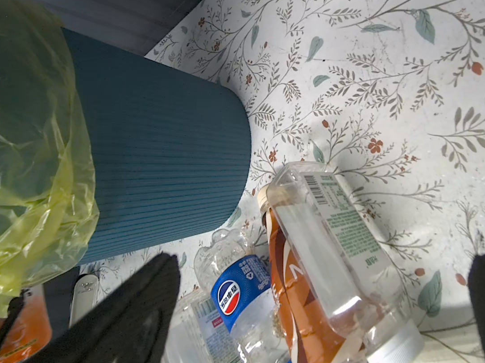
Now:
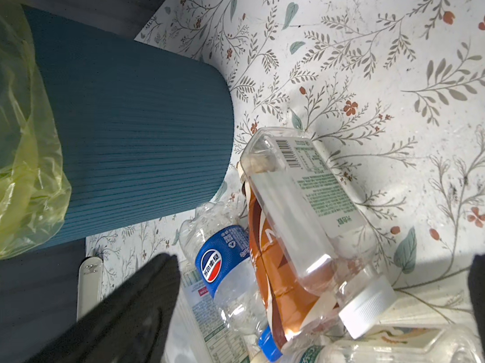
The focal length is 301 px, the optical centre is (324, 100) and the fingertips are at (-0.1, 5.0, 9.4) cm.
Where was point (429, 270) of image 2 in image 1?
[455, 315]
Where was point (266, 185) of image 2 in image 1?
[291, 219]
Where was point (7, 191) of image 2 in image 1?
[42, 218]
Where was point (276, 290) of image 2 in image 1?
[302, 330]
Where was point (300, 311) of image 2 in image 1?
[327, 352]
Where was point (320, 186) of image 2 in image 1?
[346, 224]
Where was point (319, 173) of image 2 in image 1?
[344, 209]
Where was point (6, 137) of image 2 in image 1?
[46, 163]
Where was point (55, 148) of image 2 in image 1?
[89, 174]
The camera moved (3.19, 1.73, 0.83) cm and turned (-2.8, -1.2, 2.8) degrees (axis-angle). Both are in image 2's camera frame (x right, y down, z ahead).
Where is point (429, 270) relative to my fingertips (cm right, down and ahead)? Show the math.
Same point in image 1: (455, 315)
Lens distortion: small
Corrected for the turn = (455, 315) rotated by (2.8, 1.2, -2.8) degrees = (468, 289)
Disparity in x = 468 - 429 = 39 px
Pixels from centre = 468 - 324 = 144 px
Depth = (focal length · move right - pixels from centre · move ahead) / disparity = (301 · 3.19 - 144 · 0.83) / 39 = (960.19 - 119.52) / 39 = 840.67 / 39 = 21.6 cm
Right of the camera ≈ 7.6 cm
Down from the camera ≈ 11.6 cm
Offset = (right, down, depth) - fingertips = (7.6, 11.6, 21.6) - (-0.1, 5.0, 9.4) = (7.7, 6.6, 12.2) cm
Would closing now pinch that exact spot? no
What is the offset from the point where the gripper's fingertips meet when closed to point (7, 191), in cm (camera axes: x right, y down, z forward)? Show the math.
Same point in image 1: (42, 218)
Lens distortion: small
Corrected for the turn = (42, 218) rotated by (2.8, 1.2, -2.8) degrees = (64, 212)
Disparity in x = 64 - 7 = 57 px
Pixels from centre = 64 - 324 = -260 px
Depth = (focal length · move right - pixels from centre · move ahead) / disparity = (301 · 3.19 - (-260) · 0.83) / 57 = (960.19 - (-215.8)) / 57 = 1175.99 / 57 = 20.6 cm
Right of the camera ≈ -21.8 cm
Down from the camera ≈ 5.9 cm
Offset = (right, down, depth) - fingertips = (-21.8, 5.9, 20.6) - (-0.1, 5.0, 9.4) = (-21.7, 0.9, 11.2) cm
Would closing now pinch that exact spot? no
